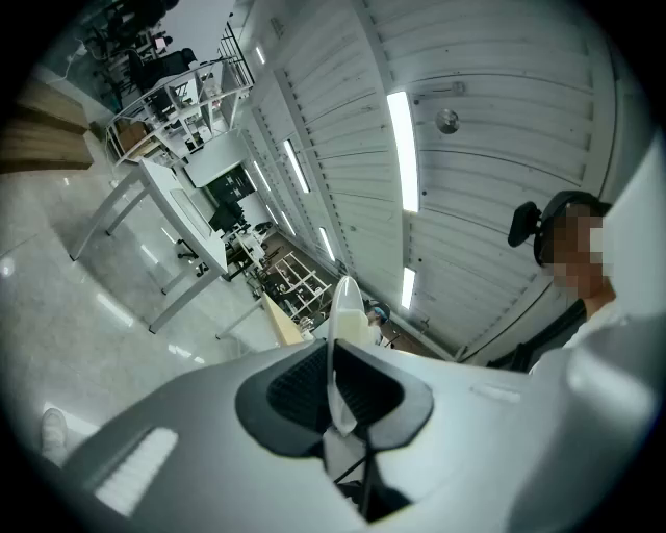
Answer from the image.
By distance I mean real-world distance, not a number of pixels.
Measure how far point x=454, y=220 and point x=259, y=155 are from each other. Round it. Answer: The estimated distance from point x=259, y=155 to point x=454, y=220 is 15 ft.
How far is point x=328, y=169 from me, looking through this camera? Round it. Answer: In camera coordinates, point x=328, y=169 has a depth of 7 ft.
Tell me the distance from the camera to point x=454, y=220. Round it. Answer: Point x=454, y=220 has a depth from the camera of 4 ft.
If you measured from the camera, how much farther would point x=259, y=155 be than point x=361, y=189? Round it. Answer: Behind point x=361, y=189, at a greater camera distance, sits point x=259, y=155, by 5 ft.
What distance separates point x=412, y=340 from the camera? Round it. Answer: In camera coordinates, point x=412, y=340 has a depth of 9 ft.
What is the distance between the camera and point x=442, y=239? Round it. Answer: The camera depth at point x=442, y=239 is 5 ft.
